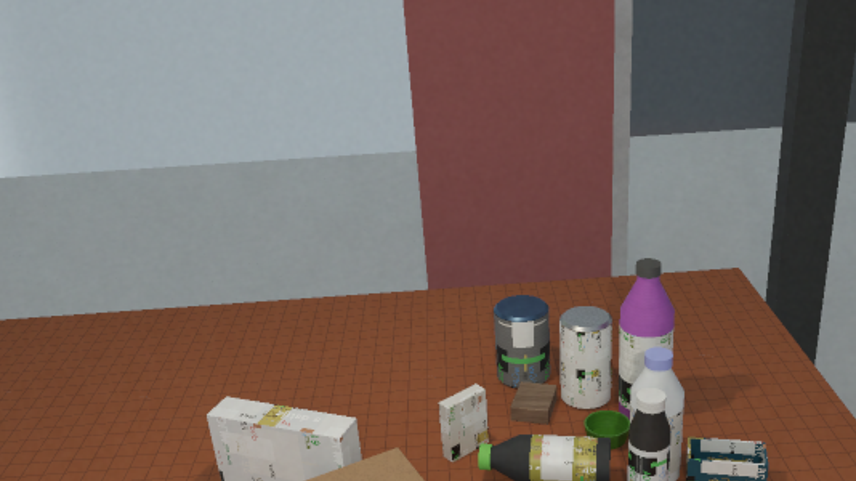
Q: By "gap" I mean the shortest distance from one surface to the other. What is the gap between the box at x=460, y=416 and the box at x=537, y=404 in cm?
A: 5.1
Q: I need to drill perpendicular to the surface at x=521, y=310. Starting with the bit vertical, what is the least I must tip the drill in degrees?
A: 1
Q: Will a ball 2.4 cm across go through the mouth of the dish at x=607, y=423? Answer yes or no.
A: yes
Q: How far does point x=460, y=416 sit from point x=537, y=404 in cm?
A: 12.5
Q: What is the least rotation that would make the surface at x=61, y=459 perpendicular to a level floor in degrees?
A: 90
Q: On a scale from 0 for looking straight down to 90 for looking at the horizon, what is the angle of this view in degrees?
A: 68
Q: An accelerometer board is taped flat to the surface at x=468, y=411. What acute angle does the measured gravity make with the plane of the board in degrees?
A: 0
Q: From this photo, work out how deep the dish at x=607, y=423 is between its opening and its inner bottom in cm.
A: 2.0
